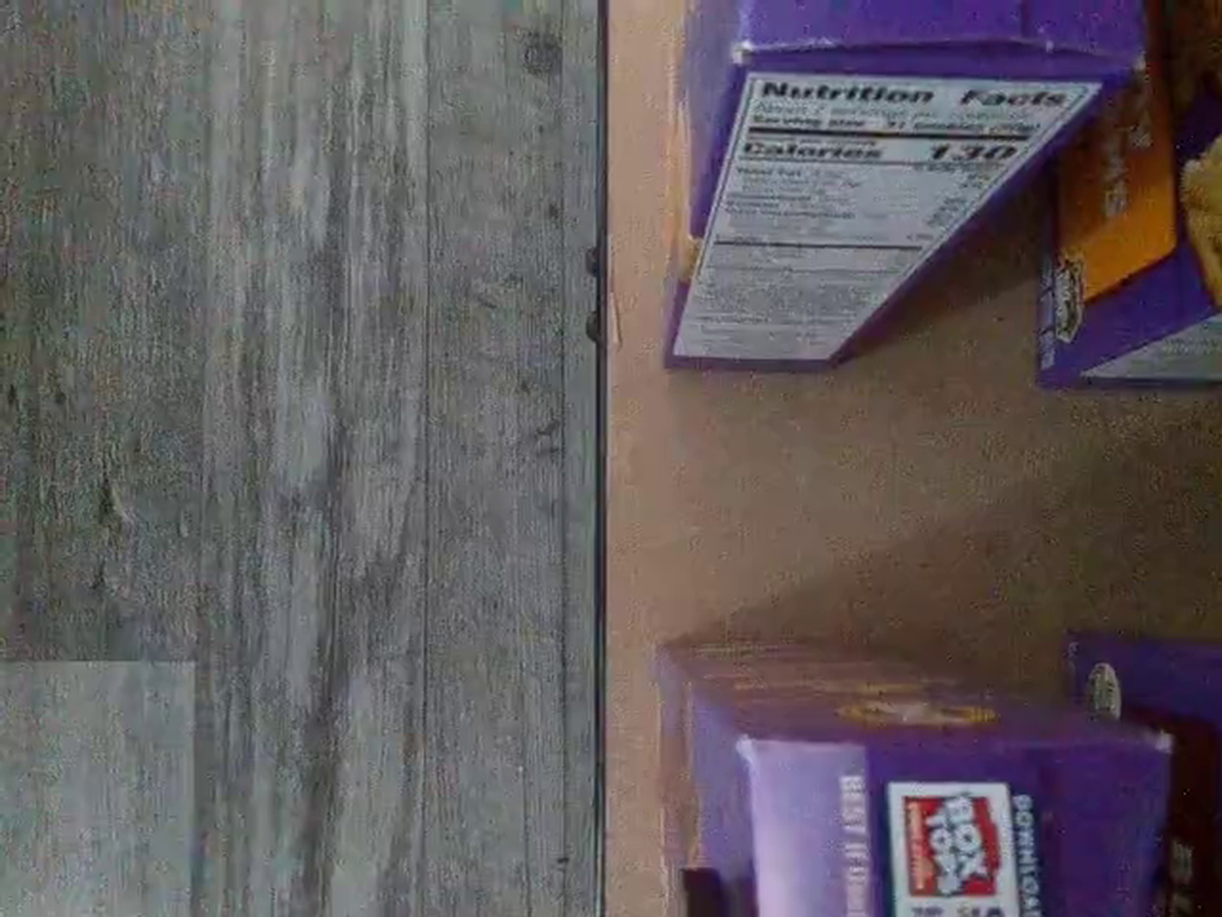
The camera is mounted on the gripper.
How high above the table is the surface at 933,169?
16.6 centimetres

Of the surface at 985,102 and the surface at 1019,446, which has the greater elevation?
The surface at 985,102

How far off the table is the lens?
32.6 centimetres

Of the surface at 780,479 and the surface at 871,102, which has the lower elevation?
The surface at 780,479

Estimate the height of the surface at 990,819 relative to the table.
20.5 centimetres

